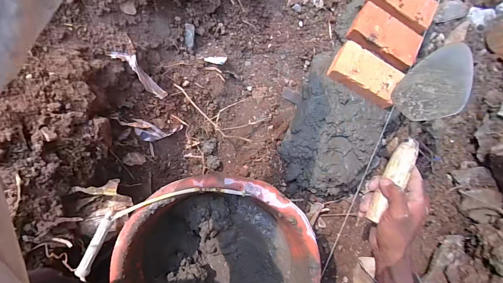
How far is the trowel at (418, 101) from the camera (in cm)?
39.7
